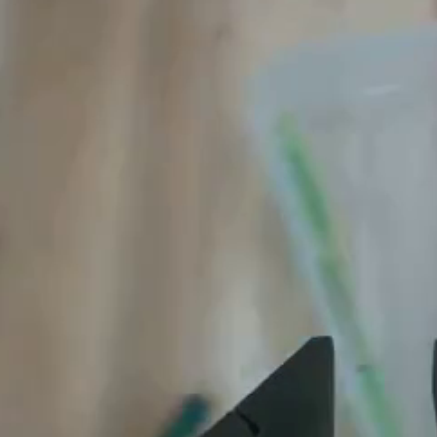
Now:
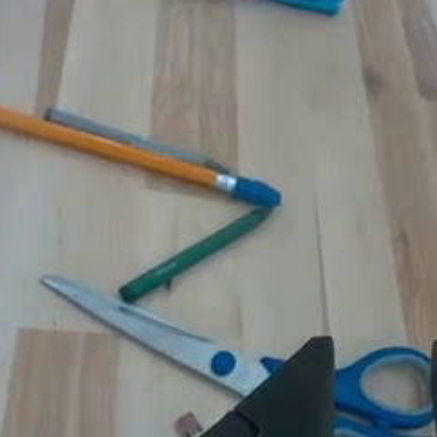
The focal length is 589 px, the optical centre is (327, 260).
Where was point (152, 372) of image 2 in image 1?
out of view
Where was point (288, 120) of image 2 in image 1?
out of view
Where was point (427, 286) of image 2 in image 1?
[15, 326]
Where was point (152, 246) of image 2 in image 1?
out of view
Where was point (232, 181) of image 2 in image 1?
out of view
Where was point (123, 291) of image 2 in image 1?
out of view
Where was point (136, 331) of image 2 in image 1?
out of view
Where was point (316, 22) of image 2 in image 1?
out of view
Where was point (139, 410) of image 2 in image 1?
out of view
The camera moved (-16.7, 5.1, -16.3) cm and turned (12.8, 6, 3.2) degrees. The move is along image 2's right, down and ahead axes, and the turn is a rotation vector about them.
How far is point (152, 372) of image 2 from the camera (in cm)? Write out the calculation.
Same point in image 1: out of view, so can't triangulate
Depth ≈ 23.7 cm
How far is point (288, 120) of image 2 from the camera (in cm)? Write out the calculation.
Same point in image 1: out of view, so can't triangulate
Depth ≈ 34.0 cm
